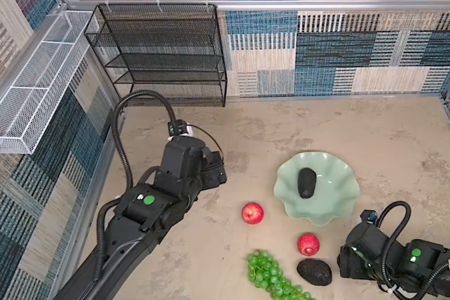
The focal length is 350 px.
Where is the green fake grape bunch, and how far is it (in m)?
(264, 272), 0.813 m
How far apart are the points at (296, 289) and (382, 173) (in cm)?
43.1
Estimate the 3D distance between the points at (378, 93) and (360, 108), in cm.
11.8
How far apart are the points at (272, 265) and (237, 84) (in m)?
0.65
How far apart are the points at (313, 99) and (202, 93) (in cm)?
40.2
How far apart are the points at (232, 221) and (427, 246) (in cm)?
51.4
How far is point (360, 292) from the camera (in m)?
0.82
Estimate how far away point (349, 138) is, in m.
1.12
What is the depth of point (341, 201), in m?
0.96
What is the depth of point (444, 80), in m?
1.23
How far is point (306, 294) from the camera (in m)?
0.81
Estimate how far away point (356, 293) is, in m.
0.82
